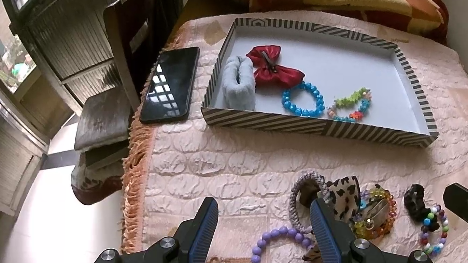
An instruction says 'move ___ from the dark phone to reach the pale blue fluffy scrunchie at (238,80)' in the camera's view. Which word would make it wrong, right or left?
(A) left (B) right
A

Suppose a hand passes sideways just in front of the lens, blocking the red bow clip later than the dark phone. From which side, left or right, did it enter?
(A) right (B) left
B

Put a dot at the midpoint of the black scrunchie at (414,204) and the red bow clip: is the black scrunchie at (414,204) to the dot's left or right?
(A) left (B) right
B

Suppose the picture is drawn on a screen starting at its bottom row. Which shows up first, the pale blue fluffy scrunchie at (238,80) or the black scrunchie at (414,204)?
(A) the pale blue fluffy scrunchie (B) the black scrunchie
B

Hit the tray at (340,61) sideways toward the nearest side edge of the frame. Which way is that, right or left?
(A) right (B) left
A

